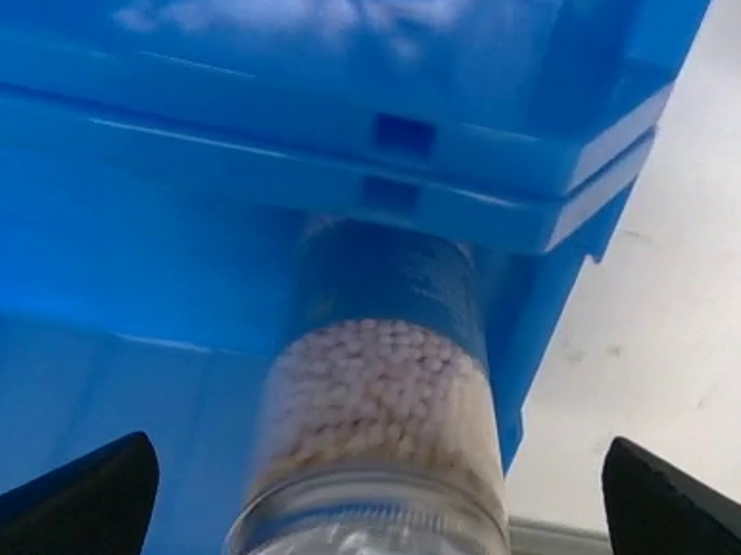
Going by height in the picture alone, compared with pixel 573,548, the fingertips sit higher.
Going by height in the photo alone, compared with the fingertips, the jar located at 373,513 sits lower.
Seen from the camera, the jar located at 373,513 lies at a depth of 13.7 centimeters.
